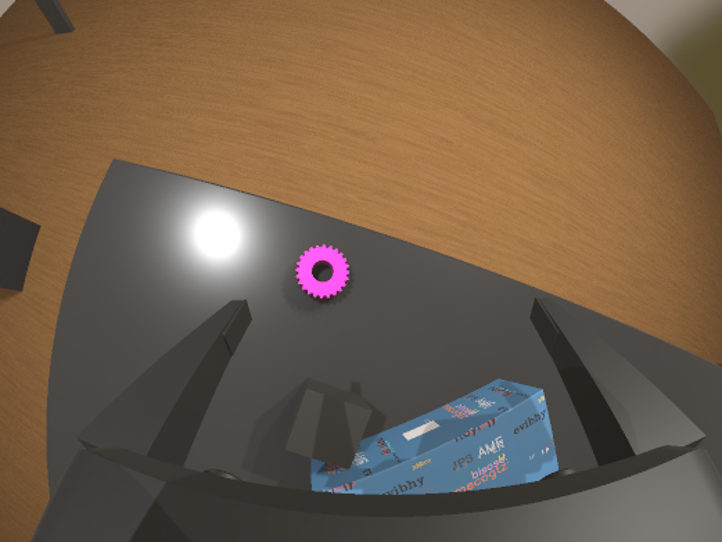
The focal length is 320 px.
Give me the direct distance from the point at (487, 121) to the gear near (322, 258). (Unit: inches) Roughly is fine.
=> 58
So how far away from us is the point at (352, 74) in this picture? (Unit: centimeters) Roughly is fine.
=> 127
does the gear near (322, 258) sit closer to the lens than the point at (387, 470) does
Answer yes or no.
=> no
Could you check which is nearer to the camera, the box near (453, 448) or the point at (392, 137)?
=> box near (453, 448)
